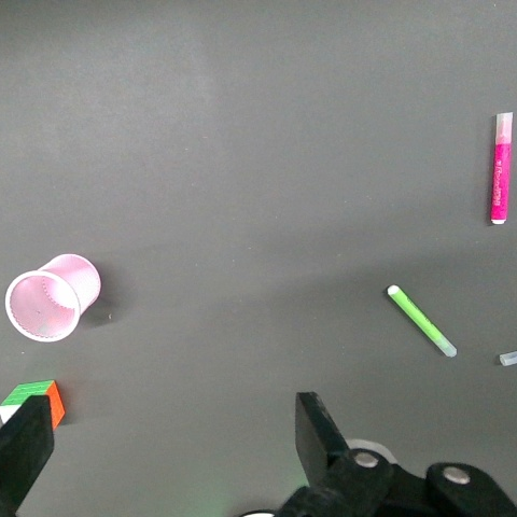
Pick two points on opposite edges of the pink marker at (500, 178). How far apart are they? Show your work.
Real size ≈ 12.9 cm
Opposite edges: (498, 223), (505, 114)
Size in the image = √((505 - 498)² + (223 - 114)²) = 109 px
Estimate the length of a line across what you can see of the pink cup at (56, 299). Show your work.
Real size ≈ 12.4 cm
Opposite edges: (12, 322), (99, 277)
Size in the image = √((99 - 12)² + (322 - 277)²) = 98 px
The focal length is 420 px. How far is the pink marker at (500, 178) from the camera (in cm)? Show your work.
Depth = focal length · real size / size in the image = 420 · 12.9 / 109 = 49.7 cm
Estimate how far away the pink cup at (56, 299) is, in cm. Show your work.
Depth = focal length · real size / size in the image = 420 · 12.4 / 98 = 53.1 cm
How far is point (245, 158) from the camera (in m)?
0.523
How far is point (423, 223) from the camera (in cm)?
52.9
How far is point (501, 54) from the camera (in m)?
0.470
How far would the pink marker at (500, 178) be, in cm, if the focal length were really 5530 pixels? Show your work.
Depth = focal length · real size / size in the image = 5530 · 12.9 / 109 = 654.5 cm
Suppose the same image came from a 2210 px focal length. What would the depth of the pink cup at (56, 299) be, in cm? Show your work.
Depth = focal length · real size / size in the image = 2210 · 12.4 / 98 = 279.6 cm
